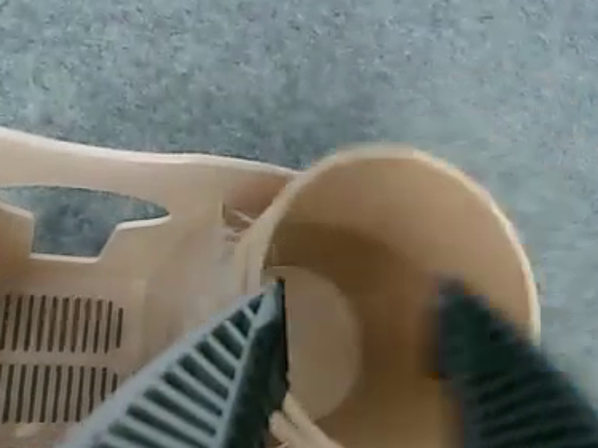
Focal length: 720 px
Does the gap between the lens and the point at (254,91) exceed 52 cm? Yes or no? no
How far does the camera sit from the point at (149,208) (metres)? The point at (149,208) sits about 0.337 m away.
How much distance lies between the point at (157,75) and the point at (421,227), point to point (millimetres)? approx 192 mm
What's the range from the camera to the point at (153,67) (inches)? 14.1 in from the camera.
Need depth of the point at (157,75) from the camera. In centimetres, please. It's 35.7 cm away.
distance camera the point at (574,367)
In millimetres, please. The depth is 397 mm.
